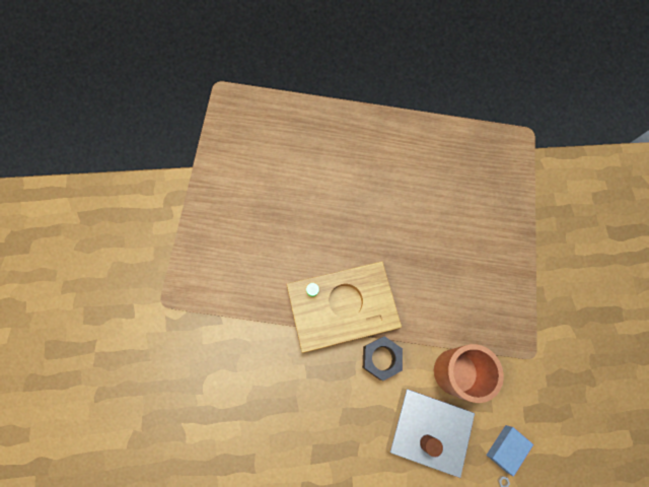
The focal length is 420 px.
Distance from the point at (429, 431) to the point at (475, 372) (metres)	0.080 m
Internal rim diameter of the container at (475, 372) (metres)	0.044 m
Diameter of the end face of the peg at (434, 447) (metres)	0.016 m
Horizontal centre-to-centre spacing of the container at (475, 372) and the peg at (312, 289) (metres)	0.176 m
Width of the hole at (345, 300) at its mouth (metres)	0.037 m
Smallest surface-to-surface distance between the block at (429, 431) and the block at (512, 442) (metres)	0.028 m
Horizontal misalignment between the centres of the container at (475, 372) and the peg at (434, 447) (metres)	0.078 m
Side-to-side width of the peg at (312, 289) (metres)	0.012 m
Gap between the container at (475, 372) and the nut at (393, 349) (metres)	0.038 m
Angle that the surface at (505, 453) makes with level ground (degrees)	1 degree
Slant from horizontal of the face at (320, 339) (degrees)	0 degrees
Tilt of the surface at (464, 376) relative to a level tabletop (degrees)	0 degrees
